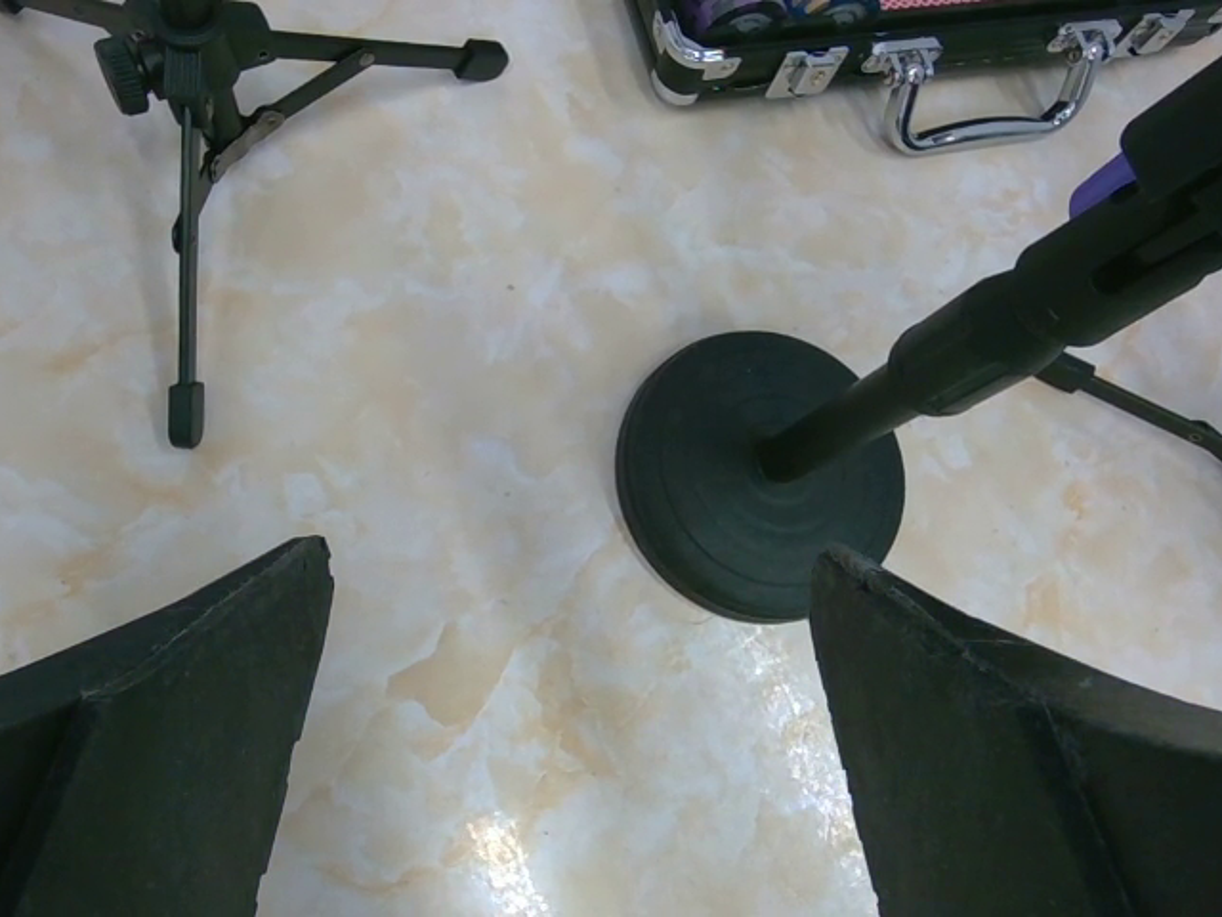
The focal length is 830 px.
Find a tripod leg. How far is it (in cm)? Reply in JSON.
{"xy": [186, 411], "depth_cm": 27.0}
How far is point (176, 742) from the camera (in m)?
0.093
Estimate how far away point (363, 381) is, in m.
0.296
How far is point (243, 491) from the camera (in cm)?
27.9
